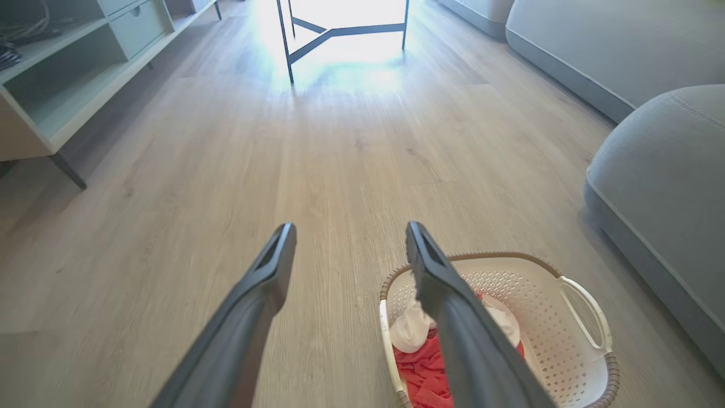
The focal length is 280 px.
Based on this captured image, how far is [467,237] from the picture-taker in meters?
0.671

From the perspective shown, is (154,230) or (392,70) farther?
(392,70)

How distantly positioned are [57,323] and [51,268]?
6.93 inches

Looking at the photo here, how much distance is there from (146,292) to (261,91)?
3.060ft

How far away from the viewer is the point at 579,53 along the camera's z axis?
40.78 inches

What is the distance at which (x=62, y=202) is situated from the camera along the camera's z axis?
79.4cm

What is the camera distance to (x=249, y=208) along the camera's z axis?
75.7 centimetres

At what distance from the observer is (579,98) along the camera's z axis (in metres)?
1.134

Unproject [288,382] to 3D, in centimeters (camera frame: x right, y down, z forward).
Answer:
(-12.3, 32.4, 47.1)

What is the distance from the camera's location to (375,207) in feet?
2.449

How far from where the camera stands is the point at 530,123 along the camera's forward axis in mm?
1006

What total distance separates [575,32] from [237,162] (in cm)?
134.9

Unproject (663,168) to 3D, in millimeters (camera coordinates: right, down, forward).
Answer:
(533, -46, 461)

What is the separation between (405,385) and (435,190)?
0.490 metres

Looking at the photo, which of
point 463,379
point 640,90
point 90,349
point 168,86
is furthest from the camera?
point 168,86

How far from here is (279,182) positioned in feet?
2.707

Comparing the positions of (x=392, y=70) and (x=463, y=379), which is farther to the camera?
(x=392, y=70)

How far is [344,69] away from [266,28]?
95.1 cm

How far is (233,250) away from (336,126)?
22.45 inches

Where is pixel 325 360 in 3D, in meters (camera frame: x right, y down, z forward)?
(-0.061, 0.297, 0.494)

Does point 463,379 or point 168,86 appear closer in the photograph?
point 463,379

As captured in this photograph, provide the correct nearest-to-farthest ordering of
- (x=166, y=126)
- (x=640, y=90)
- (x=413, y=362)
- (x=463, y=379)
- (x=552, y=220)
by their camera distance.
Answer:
(x=463, y=379), (x=413, y=362), (x=552, y=220), (x=640, y=90), (x=166, y=126)

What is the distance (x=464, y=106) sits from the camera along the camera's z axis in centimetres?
109.9
